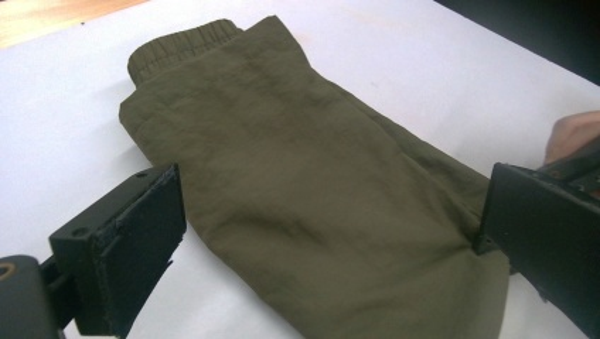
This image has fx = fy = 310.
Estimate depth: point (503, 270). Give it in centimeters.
19.6 cm
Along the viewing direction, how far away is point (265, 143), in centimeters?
20.6 cm
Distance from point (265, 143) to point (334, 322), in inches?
4.6 in
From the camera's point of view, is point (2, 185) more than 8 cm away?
yes
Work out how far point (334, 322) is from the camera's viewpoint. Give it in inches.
6.4 in
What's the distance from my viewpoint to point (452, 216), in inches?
8.5 in
